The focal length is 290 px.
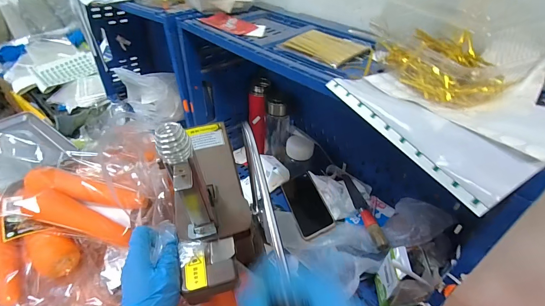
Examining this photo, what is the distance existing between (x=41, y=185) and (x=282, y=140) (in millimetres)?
489

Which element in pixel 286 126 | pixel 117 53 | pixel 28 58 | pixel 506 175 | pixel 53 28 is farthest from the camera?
pixel 53 28

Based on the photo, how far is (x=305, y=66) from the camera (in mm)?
402

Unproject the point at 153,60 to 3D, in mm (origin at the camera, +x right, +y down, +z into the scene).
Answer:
(-459, -358, 1133)

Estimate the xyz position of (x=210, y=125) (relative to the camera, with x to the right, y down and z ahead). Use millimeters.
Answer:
(-106, -46, 498)

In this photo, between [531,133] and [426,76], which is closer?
[531,133]

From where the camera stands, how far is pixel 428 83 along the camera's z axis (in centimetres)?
34.2

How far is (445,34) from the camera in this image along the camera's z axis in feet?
1.32

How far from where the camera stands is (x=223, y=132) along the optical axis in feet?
1.61

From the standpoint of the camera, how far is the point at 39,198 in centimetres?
43.5

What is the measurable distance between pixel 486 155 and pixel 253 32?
429 millimetres

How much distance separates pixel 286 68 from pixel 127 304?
0.34 metres

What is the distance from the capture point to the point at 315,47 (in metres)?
0.47

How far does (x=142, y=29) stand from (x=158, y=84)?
39.0 centimetres

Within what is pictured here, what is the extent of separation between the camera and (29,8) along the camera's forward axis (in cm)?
145.0

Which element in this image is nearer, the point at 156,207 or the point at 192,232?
the point at 192,232

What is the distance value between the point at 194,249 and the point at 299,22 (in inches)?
18.15

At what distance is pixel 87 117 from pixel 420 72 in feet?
3.38

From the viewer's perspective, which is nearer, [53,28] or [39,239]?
[39,239]

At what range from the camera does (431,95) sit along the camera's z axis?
344 millimetres

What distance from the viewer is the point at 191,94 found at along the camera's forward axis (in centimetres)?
65.3

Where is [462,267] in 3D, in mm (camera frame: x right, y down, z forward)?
(218, 132, 335)

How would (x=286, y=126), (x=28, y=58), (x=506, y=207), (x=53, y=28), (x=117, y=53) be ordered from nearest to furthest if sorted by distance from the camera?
(x=506, y=207)
(x=286, y=126)
(x=117, y=53)
(x=28, y=58)
(x=53, y=28)
